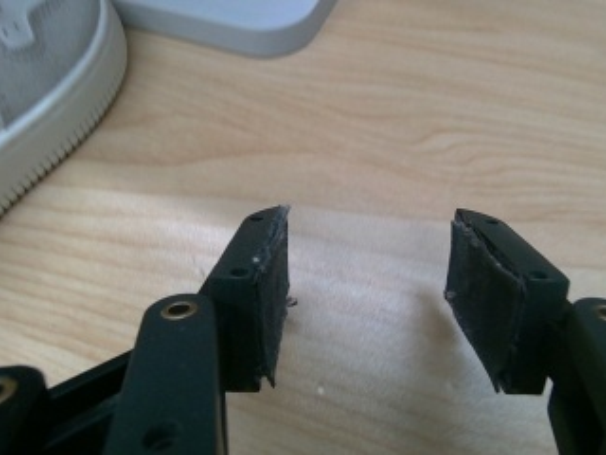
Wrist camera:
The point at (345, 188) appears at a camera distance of 13.4 cm.
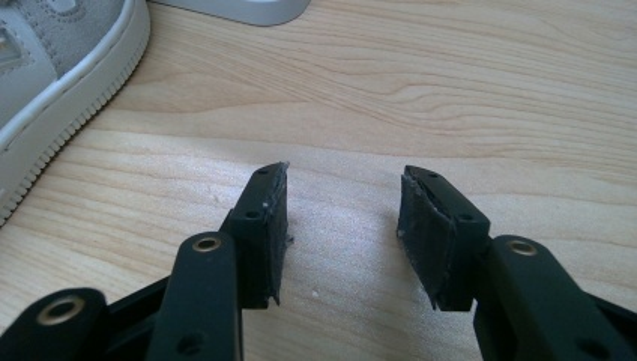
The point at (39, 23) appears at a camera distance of 10.8 cm.
